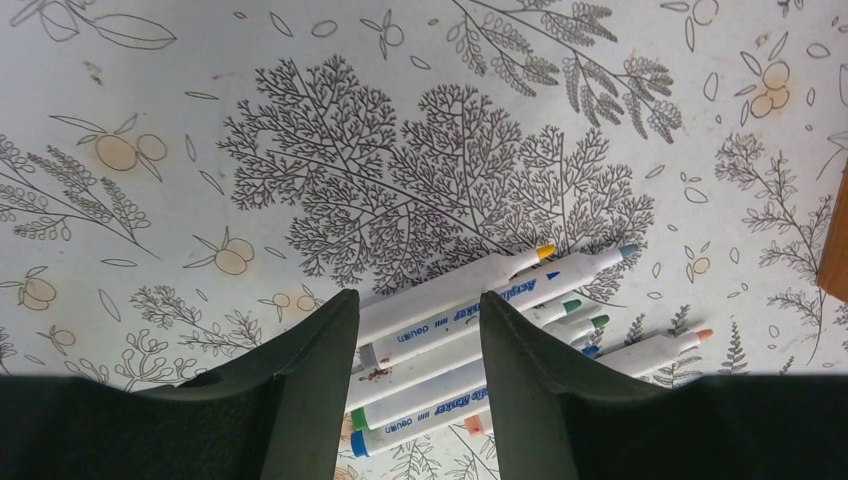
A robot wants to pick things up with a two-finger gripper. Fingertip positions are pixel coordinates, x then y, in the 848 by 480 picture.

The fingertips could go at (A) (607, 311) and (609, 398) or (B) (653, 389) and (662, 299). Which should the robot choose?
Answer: B

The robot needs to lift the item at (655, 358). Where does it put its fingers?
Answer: [[650, 379], [653, 315]]

